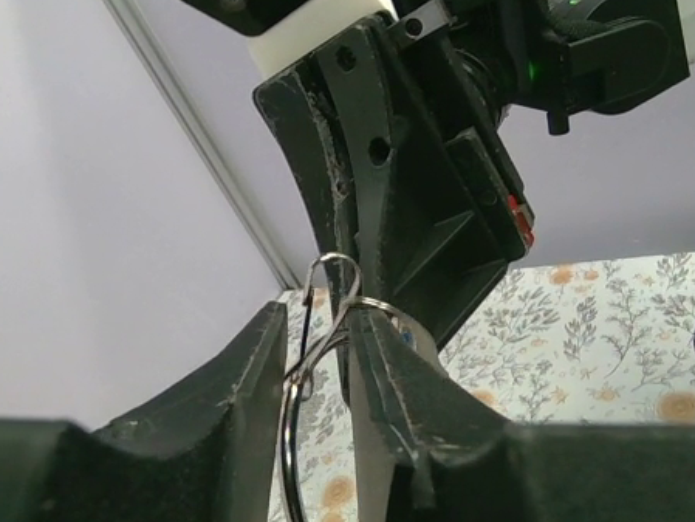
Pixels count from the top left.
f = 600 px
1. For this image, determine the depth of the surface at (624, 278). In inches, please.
29.2
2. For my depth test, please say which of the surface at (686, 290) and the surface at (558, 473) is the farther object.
surface at (686, 290)
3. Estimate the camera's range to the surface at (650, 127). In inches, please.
28.0
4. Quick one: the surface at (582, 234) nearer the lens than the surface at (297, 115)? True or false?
false
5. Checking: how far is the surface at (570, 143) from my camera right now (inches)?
30.1
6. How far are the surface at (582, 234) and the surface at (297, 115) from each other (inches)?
28.1
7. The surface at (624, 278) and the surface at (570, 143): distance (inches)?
7.1
